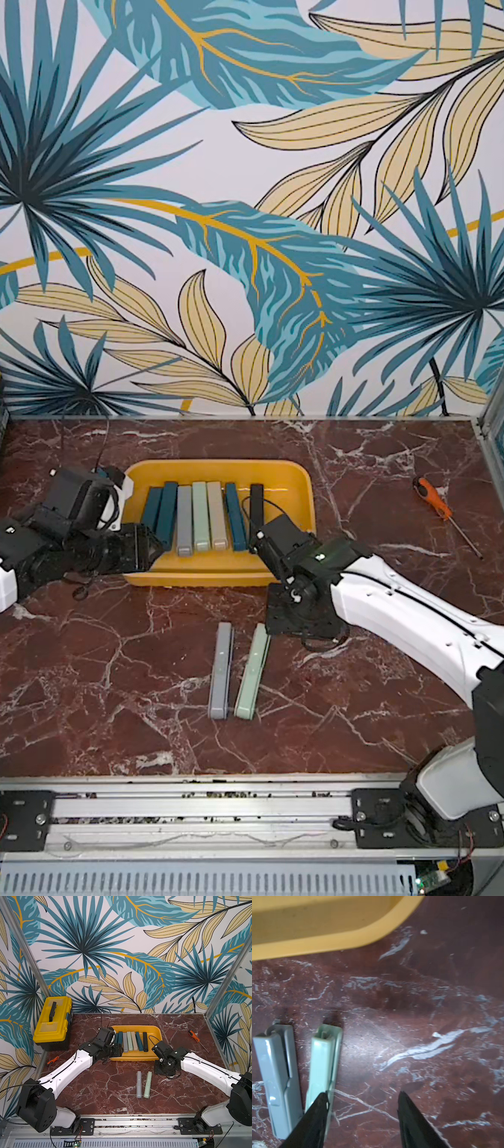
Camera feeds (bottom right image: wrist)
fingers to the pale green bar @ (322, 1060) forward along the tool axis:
4.7 centimetres
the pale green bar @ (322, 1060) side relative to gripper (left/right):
left
